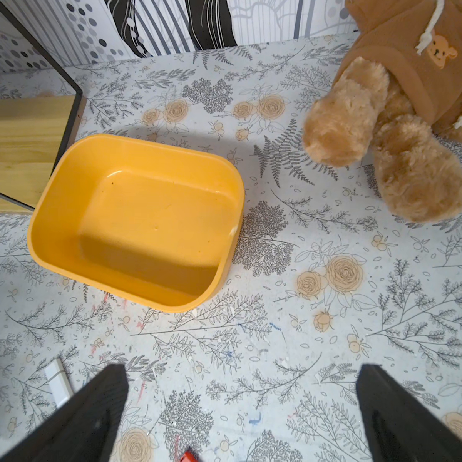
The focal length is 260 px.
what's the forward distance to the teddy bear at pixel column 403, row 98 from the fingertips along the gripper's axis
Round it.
The approach-axis offset between the TCP and the teddy bear at pixel column 403, row 98 is 23 cm.
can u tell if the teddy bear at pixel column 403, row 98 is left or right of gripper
The side of the gripper that the teddy bear at pixel column 403, row 98 is on is the right.
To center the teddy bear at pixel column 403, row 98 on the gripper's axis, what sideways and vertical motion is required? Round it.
The in-plane displacement from the gripper axis to the teddy bear at pixel column 403, row 98 amounts to 16 cm right and 8 cm up.
